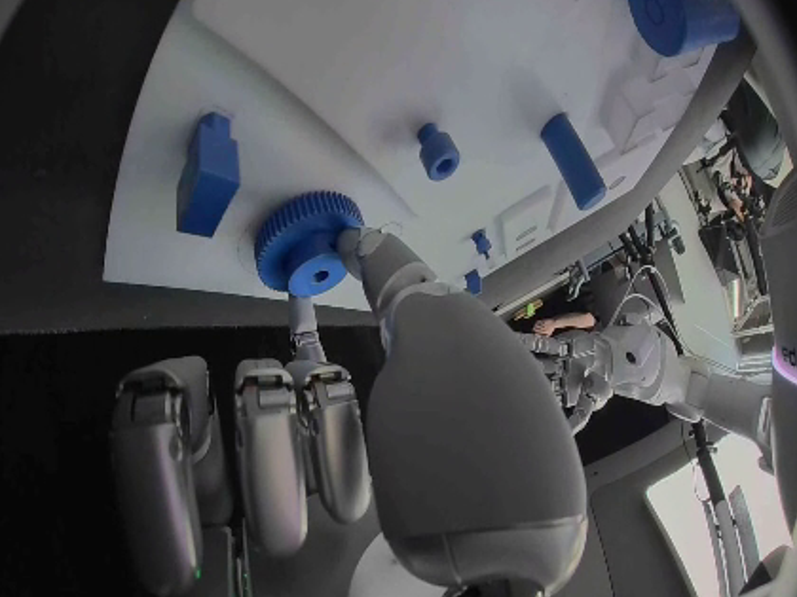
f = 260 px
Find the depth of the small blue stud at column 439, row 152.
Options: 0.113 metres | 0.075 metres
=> 0.075 metres
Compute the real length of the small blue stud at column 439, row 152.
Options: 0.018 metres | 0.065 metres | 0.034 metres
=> 0.018 metres
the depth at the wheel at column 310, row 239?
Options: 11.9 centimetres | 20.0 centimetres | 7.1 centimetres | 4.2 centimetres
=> 11.9 centimetres
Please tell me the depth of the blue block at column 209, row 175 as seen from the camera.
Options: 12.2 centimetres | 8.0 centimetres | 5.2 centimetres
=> 5.2 centimetres
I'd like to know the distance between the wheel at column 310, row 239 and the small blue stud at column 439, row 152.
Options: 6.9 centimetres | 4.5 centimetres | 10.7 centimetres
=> 6.9 centimetres
